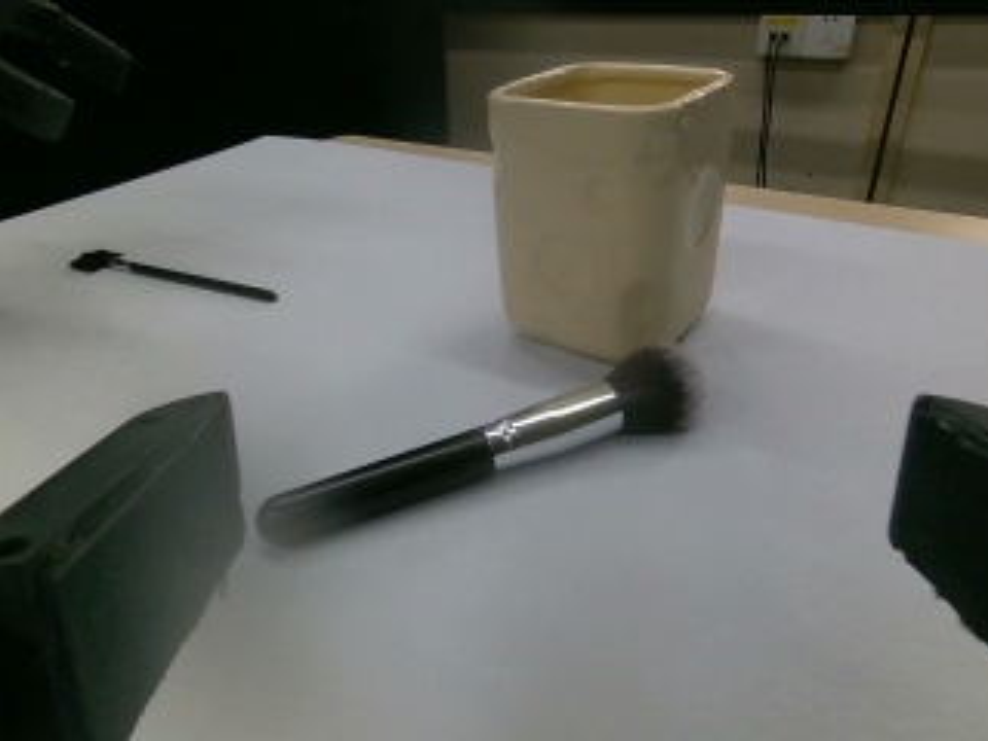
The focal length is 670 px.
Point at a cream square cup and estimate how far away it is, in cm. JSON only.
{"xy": [609, 131], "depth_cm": 23.4}
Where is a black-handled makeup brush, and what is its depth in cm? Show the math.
Location: (640, 402)
Edge pixels: (261, 506), (697, 379)
Size in pixels = sqrt((697 - 261)^2 + (506 - 379)^2) = 454 px
Actual size ≈ 15.6 cm
Depth = focal length * actual size / size in pixels = 670 * 15.6 / 454 = 23.0 cm
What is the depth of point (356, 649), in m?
0.184
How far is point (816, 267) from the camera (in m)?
0.360
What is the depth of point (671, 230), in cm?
25.6
